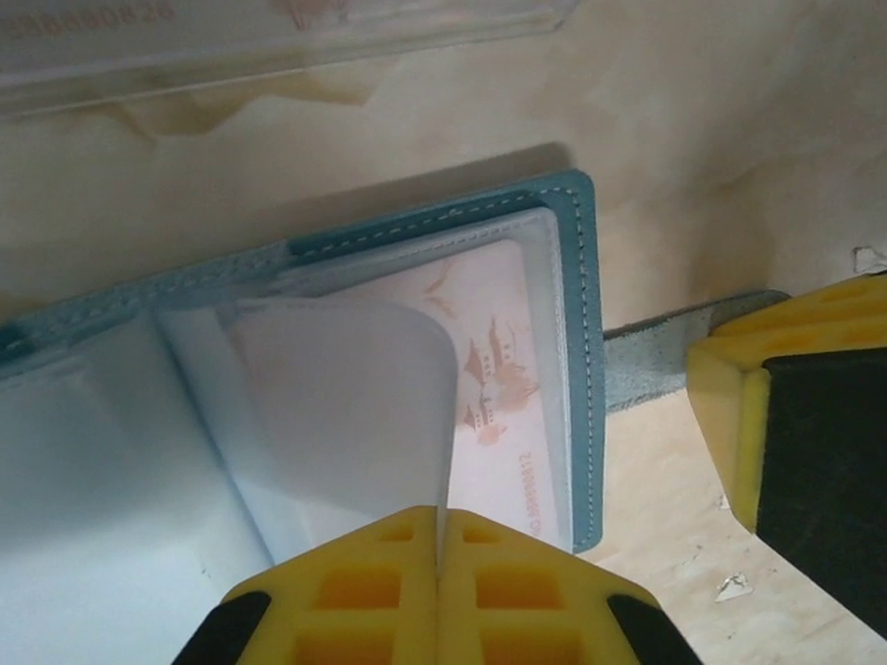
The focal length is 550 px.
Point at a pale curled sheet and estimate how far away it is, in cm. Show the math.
Pixel: (347, 402)
Edge pixels: (216, 439), (456, 382)
Size in the image = sqrt((456 - 216)^2 + (439 - 382)^2) = 247 px
Actual size ≈ 5.0 cm
Distance = focal length * actual size / size in the image = 550 * 5.0 / 247 = 11.1 cm
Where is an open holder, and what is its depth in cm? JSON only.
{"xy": [589, 347], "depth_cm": 12.5}
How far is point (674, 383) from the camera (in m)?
0.139
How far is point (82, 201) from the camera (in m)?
0.087
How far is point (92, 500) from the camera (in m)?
0.103
